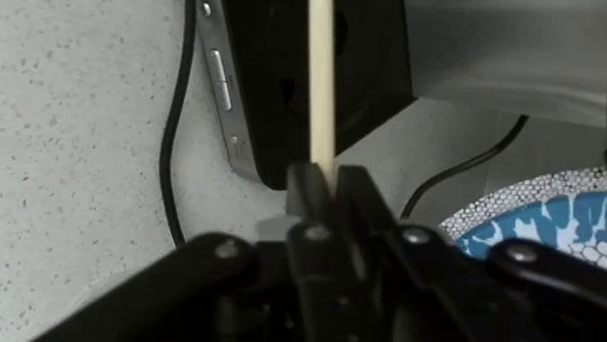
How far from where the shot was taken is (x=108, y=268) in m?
0.38

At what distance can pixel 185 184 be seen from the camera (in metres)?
0.41

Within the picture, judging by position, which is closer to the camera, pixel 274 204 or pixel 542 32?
pixel 542 32

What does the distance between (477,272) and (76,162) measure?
280 millimetres

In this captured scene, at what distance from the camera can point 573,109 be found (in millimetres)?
438

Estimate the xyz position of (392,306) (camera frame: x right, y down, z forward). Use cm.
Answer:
(1.6, 2.5, 12.3)

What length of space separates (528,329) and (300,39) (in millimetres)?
325

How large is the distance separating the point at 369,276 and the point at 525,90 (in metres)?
0.37

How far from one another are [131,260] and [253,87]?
0.430 feet

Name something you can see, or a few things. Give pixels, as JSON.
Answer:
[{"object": "black cord", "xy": [188, 3]}]

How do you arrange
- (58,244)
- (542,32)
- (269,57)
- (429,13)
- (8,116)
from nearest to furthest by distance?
(8,116)
(58,244)
(269,57)
(542,32)
(429,13)

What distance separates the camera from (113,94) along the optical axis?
351 millimetres

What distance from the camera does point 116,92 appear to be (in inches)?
13.87

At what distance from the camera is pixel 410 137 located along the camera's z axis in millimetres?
593

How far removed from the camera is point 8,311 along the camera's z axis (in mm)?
336

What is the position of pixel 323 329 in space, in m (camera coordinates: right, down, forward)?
(0.003, 0.022, 0.093)

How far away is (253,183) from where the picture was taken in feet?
1.48

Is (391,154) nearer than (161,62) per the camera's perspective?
No
